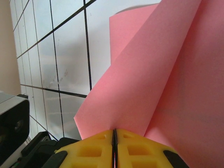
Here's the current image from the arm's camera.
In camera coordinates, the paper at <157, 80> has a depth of 9 cm.
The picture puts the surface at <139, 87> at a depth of 9 cm.
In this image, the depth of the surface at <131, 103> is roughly 9 cm.
